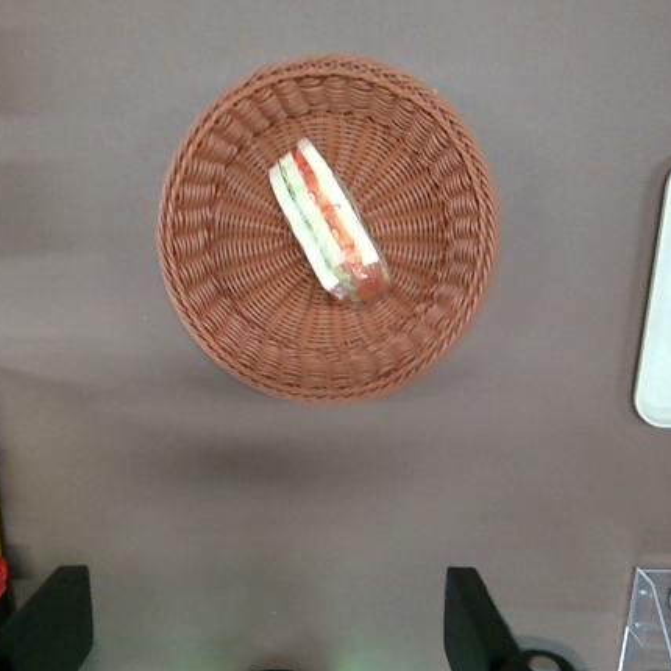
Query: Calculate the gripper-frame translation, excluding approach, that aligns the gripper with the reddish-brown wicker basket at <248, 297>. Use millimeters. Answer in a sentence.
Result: For the TCP to aim directly at the reddish-brown wicker basket at <248, 297>, the required in-plane correction is 51 mm to the left and 63 mm up.
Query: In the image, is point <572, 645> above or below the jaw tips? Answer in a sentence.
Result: Point <572, 645> appears below the jaw tips in the image.
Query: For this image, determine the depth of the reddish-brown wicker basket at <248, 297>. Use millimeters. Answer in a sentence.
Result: The distance from the camera to the reddish-brown wicker basket at <248, 297> is 581 mm.
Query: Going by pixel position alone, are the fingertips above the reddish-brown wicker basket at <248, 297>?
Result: No.
